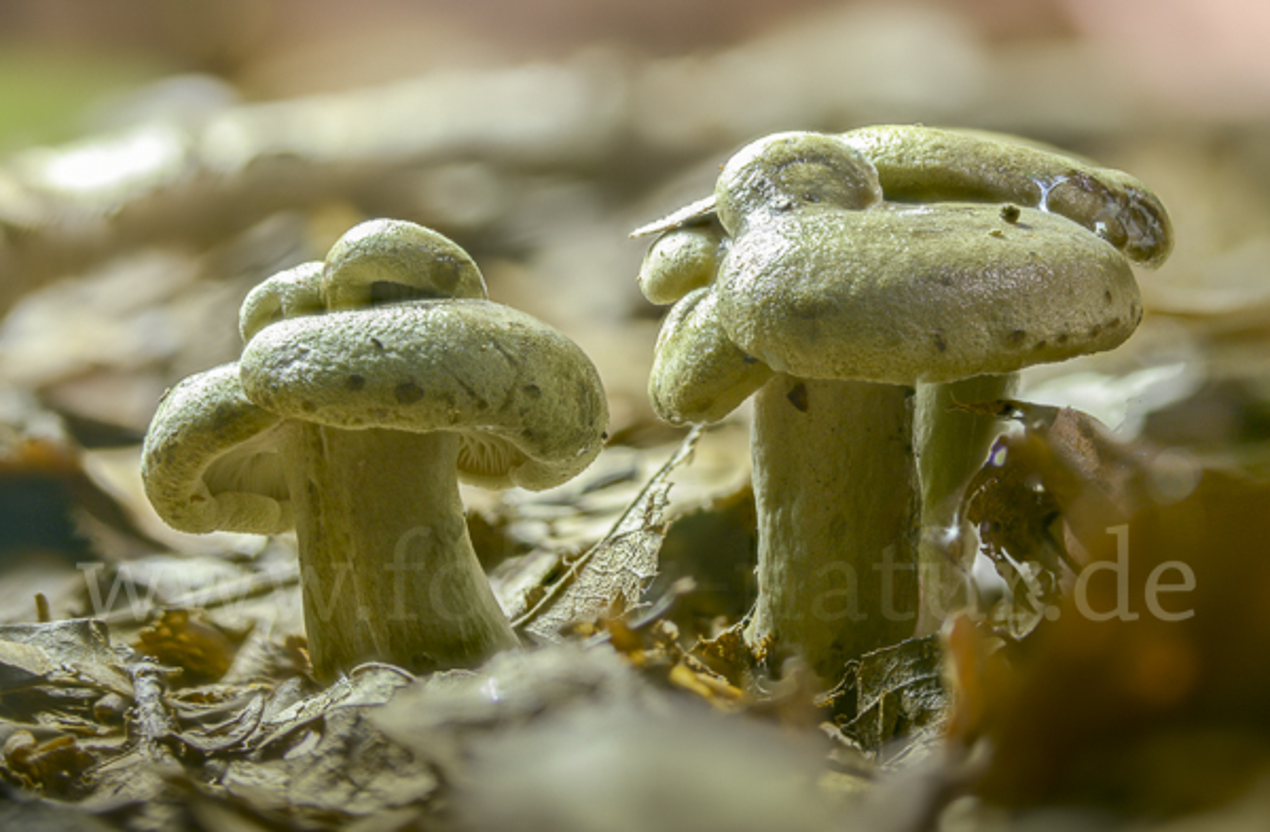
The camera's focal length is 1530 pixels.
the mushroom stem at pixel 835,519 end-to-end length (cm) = 5
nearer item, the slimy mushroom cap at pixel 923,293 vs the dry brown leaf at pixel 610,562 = slimy mushroom cap
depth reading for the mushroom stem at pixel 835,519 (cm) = 24
